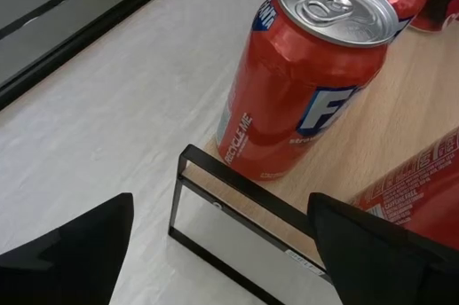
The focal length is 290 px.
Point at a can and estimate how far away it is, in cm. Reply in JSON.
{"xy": [304, 81], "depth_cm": 12.4}
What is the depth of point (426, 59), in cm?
32.1
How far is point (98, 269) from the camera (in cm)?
7.9
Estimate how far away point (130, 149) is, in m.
0.383
